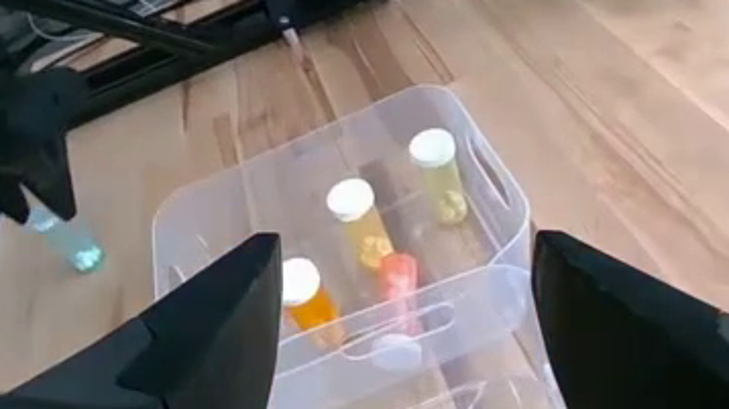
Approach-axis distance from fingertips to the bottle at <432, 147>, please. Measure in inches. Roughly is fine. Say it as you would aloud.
ten inches
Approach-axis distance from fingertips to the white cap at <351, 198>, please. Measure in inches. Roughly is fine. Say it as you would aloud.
ten inches
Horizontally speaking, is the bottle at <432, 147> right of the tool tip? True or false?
true
